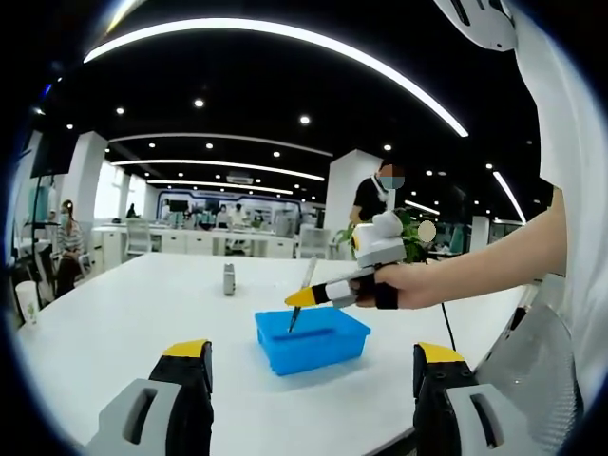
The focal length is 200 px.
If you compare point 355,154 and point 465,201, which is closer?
point 465,201

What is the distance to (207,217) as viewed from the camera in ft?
16.254

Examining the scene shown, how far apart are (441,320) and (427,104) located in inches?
84.64

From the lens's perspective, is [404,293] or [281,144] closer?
[404,293]

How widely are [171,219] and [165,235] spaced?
316.6 cm

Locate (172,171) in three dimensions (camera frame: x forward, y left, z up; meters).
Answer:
(4.656, 4.385, 2.347)

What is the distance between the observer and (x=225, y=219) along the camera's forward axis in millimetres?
4911

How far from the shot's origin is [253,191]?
16.683 feet

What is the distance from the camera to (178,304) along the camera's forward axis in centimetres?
38.8

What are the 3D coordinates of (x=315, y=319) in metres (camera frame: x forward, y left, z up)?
(0.376, -0.001, -0.141)

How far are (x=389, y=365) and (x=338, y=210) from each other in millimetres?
3595

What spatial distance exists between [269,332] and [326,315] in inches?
4.70

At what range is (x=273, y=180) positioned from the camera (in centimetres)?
505.0

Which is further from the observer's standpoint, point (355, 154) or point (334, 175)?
point (334, 175)

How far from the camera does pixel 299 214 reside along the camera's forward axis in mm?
5279

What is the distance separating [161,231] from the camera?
7.251ft

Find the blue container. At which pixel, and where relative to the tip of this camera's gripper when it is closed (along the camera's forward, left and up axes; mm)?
(313, 336), offset (241, 8, -111)

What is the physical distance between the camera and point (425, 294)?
8.85 inches
